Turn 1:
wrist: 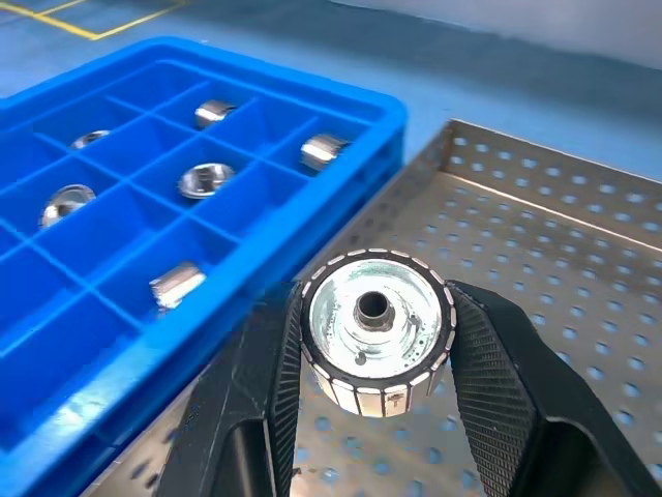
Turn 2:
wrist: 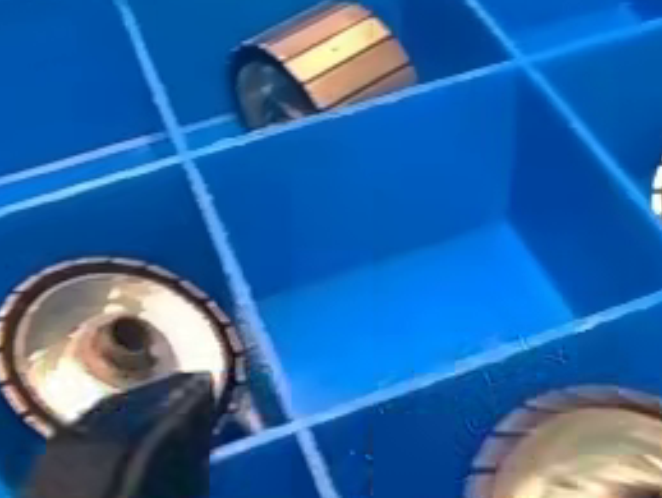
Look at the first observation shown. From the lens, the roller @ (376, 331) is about 0.092 m away.
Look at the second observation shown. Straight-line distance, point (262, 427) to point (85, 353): 0.026 m.
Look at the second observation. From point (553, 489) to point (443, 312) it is 0.055 m.
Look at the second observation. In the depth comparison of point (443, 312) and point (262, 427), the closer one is point (262, 427).
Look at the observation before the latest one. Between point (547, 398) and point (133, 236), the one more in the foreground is point (547, 398).
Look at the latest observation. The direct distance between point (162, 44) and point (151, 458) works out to 0.123 m.
